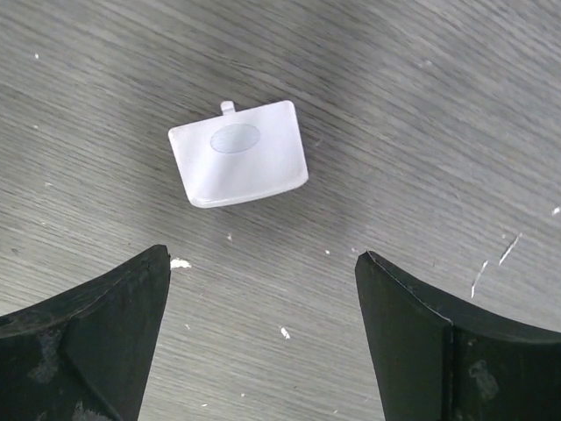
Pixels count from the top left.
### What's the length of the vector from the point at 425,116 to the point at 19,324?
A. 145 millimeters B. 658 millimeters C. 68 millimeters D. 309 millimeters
A

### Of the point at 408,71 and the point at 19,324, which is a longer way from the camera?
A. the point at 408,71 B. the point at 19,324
A

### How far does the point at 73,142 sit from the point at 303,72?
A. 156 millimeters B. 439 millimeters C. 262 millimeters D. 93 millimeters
D

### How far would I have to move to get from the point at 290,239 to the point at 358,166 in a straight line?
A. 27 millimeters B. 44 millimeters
B

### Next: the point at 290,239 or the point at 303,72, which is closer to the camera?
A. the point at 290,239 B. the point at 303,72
B

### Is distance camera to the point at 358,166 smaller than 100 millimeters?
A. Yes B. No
B

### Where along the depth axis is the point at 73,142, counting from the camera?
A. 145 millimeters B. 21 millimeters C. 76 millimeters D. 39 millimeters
A

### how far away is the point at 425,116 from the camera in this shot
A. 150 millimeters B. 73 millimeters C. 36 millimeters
A

